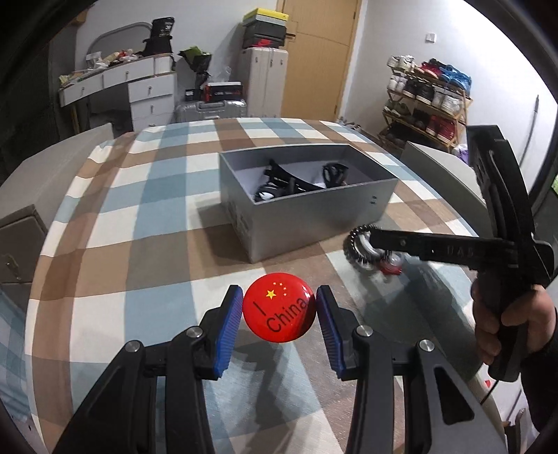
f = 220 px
> Pick the nearer of the red badge located at x=279, y=306 and the grey box located at x=314, y=213.
red badge
> So how far away from us is point x=392, y=80 in this picture? [inches] Number only.
44.1
> i need the depth for point x=243, y=256
[inches] Number only.
7.6
> In this photo, does point x=207, y=411 lie less than 9 inches from the point the shot was taken from? Yes or no?
yes
> Please tell me the depth of point x=296, y=270 as seen from the camera. [inches] Number only.
7.4
> Relative to the camera, is point x=245, y=111 nearer than point x=135, y=233? Yes or no?
no
